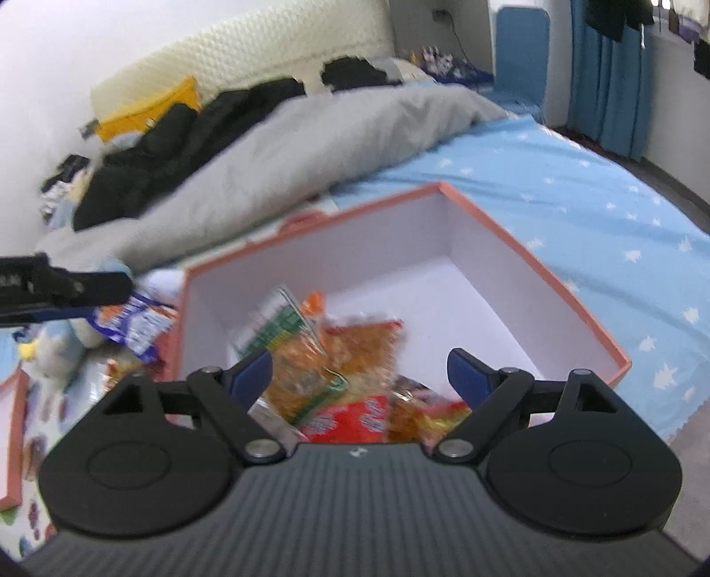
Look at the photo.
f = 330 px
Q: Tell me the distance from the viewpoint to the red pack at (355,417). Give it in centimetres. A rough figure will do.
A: 27cm
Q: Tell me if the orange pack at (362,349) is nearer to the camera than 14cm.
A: no
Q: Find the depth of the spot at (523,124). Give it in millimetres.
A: 728mm
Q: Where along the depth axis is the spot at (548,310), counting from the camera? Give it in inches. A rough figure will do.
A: 10in
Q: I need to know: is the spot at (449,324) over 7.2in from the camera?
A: yes
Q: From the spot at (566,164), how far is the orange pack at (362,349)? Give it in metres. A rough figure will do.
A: 0.60m
